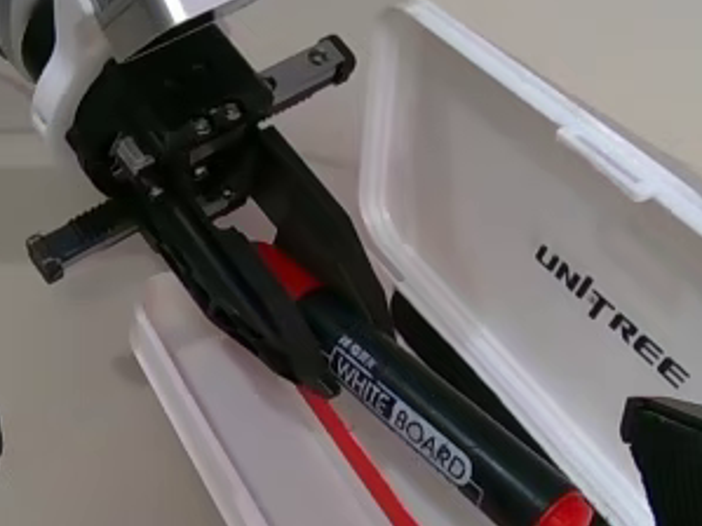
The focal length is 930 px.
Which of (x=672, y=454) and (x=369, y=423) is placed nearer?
(x=672, y=454)

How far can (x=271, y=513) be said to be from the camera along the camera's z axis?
0.845ft

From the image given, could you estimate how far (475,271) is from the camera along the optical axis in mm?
312

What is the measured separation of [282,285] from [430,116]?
7.9 cm

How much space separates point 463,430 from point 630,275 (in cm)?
6.0

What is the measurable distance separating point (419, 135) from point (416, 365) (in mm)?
89

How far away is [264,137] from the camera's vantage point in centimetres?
27.2

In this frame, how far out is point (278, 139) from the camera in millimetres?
275

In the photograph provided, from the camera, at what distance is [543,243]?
0.277 meters

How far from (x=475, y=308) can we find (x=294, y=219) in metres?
0.079

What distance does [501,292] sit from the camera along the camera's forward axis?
0.995 feet

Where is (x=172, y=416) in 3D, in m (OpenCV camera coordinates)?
(-0.056, 0.048, 0.280)

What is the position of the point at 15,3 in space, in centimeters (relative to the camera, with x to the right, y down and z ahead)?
(-9.7, -7.5, 26.4)

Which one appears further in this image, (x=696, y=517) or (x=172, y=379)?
(x=172, y=379)

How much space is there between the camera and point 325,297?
0.882 ft

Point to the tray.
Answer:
(282, 498)

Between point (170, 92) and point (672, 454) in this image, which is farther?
point (170, 92)

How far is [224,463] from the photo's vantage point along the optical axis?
0.260m
